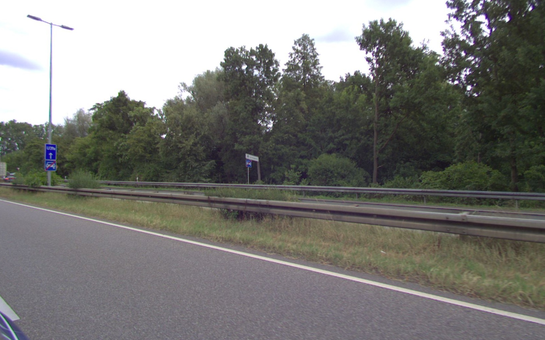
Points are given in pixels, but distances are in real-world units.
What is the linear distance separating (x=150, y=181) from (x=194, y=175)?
9.86 metres

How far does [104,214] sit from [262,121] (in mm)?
25823

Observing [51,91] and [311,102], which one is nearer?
[51,91]

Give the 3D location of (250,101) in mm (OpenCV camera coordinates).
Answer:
(-2261, -7040, 35121)

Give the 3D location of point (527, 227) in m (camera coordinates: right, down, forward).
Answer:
(3.45, 0.76, 4.50)

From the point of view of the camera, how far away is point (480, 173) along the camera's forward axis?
2124 centimetres

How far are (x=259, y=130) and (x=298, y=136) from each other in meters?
5.11

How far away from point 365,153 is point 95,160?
164 ft

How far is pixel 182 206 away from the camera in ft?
33.8

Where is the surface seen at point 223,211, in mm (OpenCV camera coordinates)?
(-1438, 1178, 9819)

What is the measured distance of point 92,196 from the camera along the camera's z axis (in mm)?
14589

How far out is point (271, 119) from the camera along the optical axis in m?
43.8

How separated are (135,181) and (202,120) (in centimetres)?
1497

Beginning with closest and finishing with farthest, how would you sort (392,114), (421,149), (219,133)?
(421,149) < (392,114) < (219,133)

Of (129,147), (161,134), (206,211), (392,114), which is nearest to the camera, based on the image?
(206,211)

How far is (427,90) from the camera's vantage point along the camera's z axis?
26.1 metres

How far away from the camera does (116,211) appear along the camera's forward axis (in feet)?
36.1

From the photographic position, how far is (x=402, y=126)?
31501 millimetres

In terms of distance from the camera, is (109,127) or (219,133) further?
(109,127)

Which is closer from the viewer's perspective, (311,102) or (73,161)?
(311,102)

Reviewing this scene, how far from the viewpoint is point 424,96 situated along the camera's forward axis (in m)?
25.4

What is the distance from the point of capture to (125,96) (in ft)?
175

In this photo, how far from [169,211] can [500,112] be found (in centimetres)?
1473
